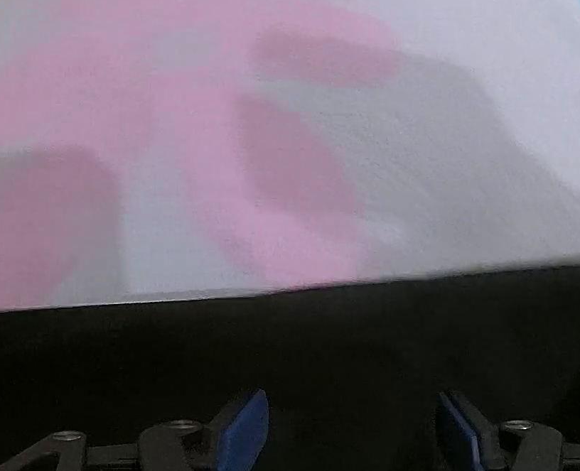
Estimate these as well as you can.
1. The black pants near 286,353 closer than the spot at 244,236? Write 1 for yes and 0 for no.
1
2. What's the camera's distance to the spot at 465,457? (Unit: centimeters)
9.8 centimeters.
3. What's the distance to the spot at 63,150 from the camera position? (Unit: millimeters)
217 millimeters.
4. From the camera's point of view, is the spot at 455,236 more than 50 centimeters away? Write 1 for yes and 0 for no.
0
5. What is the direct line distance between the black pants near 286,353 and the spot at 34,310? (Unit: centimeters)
8.9 centimeters.
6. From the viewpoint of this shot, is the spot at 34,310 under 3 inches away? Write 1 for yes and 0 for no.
0
